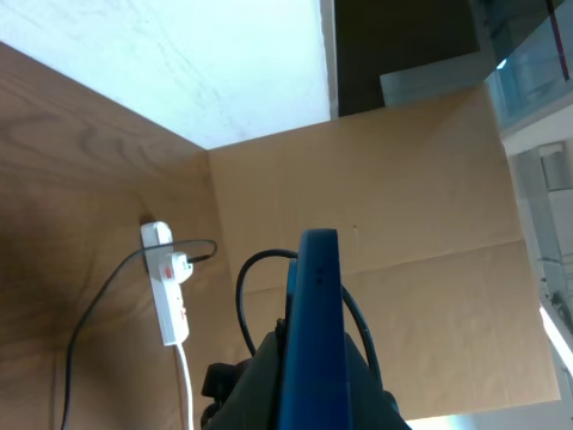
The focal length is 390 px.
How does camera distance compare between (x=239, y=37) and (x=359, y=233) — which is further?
(x=359, y=233)

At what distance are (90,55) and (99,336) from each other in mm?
358

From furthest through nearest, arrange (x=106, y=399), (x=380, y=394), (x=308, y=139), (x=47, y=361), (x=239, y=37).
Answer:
(x=308, y=139) > (x=239, y=37) > (x=106, y=399) > (x=47, y=361) > (x=380, y=394)

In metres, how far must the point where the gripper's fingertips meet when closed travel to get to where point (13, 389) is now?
0.401

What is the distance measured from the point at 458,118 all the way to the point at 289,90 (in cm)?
47.1

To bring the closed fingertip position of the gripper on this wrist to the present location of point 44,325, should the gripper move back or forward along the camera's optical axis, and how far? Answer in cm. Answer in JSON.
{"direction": "forward", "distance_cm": 32.9}

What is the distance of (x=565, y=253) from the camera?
8.822ft

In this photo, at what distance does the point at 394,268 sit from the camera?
3.264 ft

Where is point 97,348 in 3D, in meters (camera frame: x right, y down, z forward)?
(-0.234, 0.166, 0.494)

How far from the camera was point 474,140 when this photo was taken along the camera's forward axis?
3.102 feet

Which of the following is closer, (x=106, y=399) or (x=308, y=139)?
(x=106, y=399)

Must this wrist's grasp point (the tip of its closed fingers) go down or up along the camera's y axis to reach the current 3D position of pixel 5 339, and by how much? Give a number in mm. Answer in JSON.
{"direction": "down", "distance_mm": 83}

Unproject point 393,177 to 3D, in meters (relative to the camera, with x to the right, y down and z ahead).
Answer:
(0.280, -0.098, 0.997)

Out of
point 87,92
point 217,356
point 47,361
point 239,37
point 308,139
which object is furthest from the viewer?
point 308,139

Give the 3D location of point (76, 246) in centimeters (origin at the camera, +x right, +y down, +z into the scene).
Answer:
(-26.1, 4.0, 50.0)

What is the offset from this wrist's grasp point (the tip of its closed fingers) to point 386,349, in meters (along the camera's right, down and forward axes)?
(0.255, 0.316, 0.897)

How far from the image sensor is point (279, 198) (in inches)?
42.16

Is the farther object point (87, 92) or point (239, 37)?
point (87, 92)

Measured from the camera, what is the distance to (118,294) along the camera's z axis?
565mm

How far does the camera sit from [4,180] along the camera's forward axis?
0.413 meters

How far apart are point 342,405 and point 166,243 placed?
642 mm

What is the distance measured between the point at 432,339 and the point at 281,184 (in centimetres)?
56.9

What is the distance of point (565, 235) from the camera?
2.690m

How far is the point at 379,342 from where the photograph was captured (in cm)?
99.8

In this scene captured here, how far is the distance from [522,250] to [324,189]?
20.52 inches

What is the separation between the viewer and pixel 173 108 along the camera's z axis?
0.750 meters

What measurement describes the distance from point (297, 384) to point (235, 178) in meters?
1.051
